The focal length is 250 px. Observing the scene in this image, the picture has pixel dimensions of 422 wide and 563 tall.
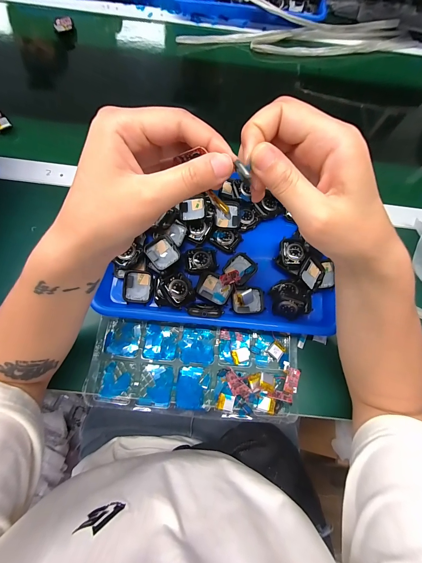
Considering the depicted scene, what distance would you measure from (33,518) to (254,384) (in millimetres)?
231

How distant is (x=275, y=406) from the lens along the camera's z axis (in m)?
0.31

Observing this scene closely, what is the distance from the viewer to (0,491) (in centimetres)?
18.2

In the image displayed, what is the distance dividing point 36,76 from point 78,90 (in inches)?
9.01

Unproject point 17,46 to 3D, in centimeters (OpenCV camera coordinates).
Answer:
(-79.9, -97.3, 103.1)

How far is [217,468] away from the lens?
29.8 centimetres

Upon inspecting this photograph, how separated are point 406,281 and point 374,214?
0.07 m

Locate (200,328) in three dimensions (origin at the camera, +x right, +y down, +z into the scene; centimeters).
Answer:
(-1.5, 6.3, 33.6)

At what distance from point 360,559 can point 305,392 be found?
0.15 metres

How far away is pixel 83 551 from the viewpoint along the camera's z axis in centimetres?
17.0

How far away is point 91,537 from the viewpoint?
17.7 cm

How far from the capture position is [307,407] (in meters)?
0.32

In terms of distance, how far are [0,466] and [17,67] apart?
1561mm

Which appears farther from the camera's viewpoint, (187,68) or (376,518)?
(187,68)

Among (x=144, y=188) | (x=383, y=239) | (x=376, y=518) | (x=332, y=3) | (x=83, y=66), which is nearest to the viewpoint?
(x=144, y=188)

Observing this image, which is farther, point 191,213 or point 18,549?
point 191,213

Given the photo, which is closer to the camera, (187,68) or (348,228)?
(348,228)

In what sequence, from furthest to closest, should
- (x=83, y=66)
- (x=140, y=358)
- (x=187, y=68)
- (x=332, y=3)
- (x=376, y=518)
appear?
(x=83, y=66), (x=187, y=68), (x=332, y=3), (x=140, y=358), (x=376, y=518)

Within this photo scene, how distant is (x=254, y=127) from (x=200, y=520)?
32.6 cm

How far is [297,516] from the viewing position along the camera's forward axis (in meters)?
0.24

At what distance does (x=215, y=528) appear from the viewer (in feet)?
0.75

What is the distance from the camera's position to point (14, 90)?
3.683 feet

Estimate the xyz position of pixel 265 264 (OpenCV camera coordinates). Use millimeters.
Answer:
(79, -25, 358)
